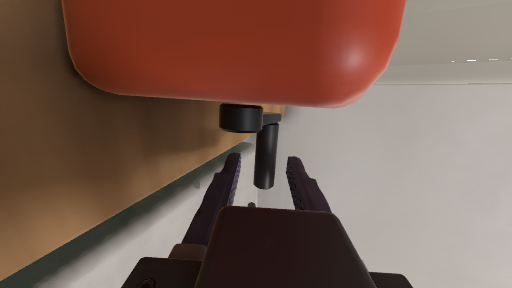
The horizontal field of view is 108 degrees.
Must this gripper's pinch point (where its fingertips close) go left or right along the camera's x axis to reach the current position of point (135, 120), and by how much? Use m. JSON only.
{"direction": "left", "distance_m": 0.082}

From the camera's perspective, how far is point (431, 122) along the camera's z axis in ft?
0.98

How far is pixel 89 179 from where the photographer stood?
9.9 cm

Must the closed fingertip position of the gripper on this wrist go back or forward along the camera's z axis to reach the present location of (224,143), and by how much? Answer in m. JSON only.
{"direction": "forward", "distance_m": 0.039}

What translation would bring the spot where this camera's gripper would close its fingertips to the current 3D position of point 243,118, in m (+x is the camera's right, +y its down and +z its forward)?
(-0.013, -0.030, -0.077)

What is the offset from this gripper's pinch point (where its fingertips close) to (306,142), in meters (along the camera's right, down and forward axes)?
(0.101, -0.020, 0.233)

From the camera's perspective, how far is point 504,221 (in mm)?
297

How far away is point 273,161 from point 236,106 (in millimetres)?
64

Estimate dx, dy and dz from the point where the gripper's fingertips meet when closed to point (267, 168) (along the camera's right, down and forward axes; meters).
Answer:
(0.002, 0.001, -0.027)

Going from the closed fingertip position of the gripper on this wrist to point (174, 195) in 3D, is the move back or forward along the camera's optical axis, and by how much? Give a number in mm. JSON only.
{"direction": "forward", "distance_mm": 37}

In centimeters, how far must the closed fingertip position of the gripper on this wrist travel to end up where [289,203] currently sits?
33.7

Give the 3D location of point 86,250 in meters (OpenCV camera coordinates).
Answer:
(-0.126, 0.079, 0.139)

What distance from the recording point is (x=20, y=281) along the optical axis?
11.7cm

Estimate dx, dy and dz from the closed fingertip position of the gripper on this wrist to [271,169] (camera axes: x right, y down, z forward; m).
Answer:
(0.005, 0.002, -0.026)

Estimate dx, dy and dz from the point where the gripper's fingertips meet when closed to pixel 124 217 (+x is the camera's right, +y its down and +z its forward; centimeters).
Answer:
(-12.7, 5.0, 0.3)

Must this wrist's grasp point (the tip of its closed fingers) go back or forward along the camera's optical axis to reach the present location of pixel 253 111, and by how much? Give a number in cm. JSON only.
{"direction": "back", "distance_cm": 7.6}

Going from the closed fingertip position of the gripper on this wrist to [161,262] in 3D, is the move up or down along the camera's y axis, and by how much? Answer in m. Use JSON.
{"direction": "down", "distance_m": 0.018}

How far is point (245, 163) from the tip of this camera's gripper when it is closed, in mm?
163
